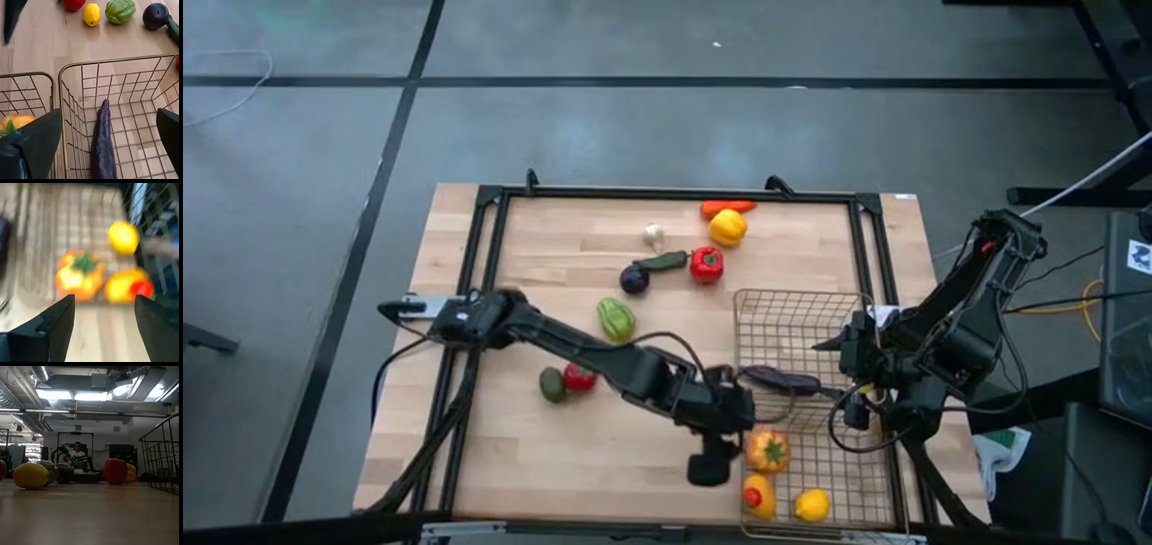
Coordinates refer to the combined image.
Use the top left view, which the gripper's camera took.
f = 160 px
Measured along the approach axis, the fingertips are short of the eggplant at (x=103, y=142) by 0.126 metres.
